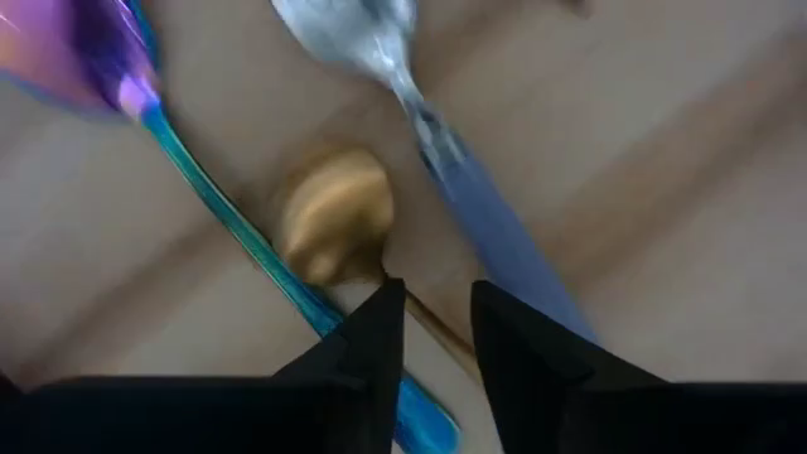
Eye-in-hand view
**how much distance between gripper fingers and the gold spoon
A) 4.4 inches B) 1.5 inches C) 2.6 inches D) 7.4 inches**
B

**Range to the teal handle seen at <426, 430>?
A) 10.3 inches B) 2.3 inches C) 4.9 inches**
C

**Operator question: how far should I jog the arm left/right and up/down to center on the teal handle seen at <426, 430>?
A) left: 0.2 inches, down: 1.7 inches B) left: 0.2 inches, up: 1.7 inches**
A

